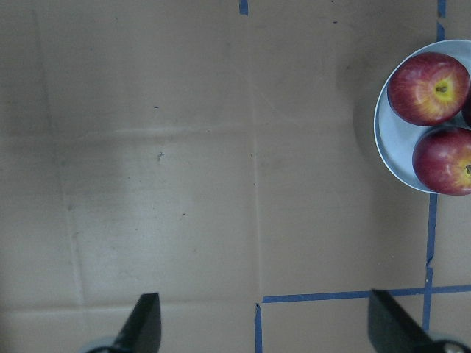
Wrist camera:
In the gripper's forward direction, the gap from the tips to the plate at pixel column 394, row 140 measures 28cm.
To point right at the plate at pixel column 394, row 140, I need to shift 19cm right and 8cm up.
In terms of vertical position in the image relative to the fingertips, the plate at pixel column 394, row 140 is further up.
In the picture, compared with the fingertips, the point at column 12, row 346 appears lower.
